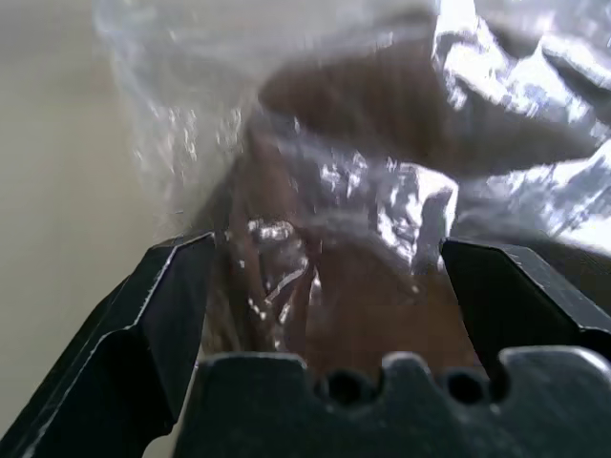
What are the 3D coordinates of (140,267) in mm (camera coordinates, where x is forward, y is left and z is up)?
(71, 30, -7)

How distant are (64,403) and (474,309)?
81 mm

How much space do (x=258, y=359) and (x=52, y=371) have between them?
0.030 m

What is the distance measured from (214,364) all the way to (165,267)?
2.5 centimetres

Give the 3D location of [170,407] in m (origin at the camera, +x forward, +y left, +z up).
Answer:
(0.066, 0.023, -0.032)

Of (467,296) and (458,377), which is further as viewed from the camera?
(467,296)

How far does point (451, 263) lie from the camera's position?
9.6cm

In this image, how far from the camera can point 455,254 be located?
0.094 m

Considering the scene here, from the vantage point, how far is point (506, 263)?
73 millimetres

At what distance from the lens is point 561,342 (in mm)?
61

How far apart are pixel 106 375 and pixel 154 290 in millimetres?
15

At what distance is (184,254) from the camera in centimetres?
7.9

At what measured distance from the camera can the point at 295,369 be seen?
0.055 meters

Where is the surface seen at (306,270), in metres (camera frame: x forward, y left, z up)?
(0.117, -0.002, -0.013)

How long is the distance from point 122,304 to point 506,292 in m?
0.071

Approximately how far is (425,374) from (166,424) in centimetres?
4.6

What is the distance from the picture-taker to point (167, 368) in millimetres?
67

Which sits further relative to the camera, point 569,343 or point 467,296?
point 467,296

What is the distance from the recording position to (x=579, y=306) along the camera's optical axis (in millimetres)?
61

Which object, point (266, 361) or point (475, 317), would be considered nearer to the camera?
point (266, 361)

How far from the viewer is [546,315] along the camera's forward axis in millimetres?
64
